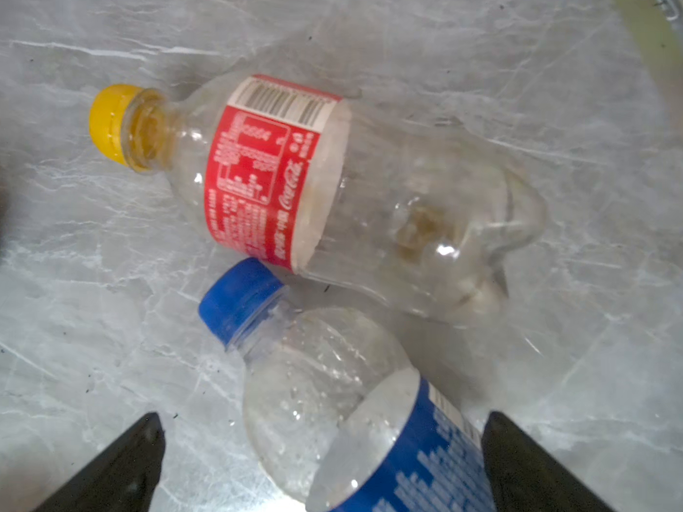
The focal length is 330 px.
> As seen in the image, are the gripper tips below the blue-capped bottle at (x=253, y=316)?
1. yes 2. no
1. yes
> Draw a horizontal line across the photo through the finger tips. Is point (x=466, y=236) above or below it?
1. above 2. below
1. above
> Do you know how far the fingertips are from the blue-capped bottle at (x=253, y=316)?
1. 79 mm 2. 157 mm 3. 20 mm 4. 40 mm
4. 40 mm
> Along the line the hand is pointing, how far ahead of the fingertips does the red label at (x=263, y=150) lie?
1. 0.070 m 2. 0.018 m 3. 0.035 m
3. 0.035 m
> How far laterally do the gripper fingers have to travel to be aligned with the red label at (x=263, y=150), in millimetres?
Left by 17 mm.
